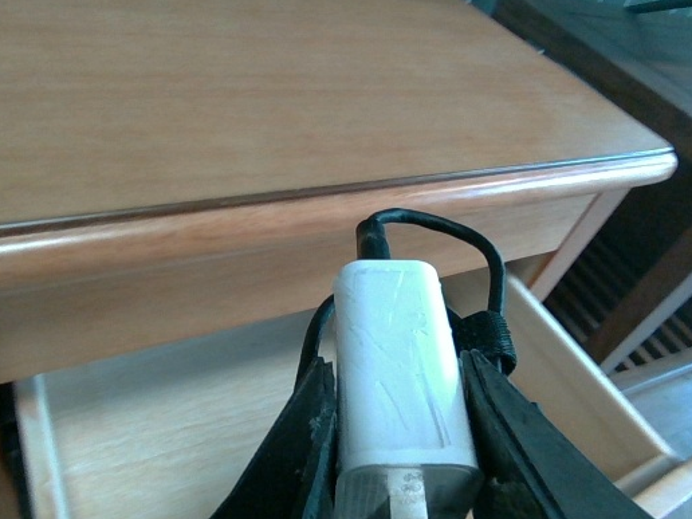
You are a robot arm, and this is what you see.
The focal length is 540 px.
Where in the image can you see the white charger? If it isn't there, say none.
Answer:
(396, 348)
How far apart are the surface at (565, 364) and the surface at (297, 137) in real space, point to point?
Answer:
27.1 cm.
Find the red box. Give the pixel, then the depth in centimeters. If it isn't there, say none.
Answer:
none
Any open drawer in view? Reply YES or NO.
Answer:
YES.
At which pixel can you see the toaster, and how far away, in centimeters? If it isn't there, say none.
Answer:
none
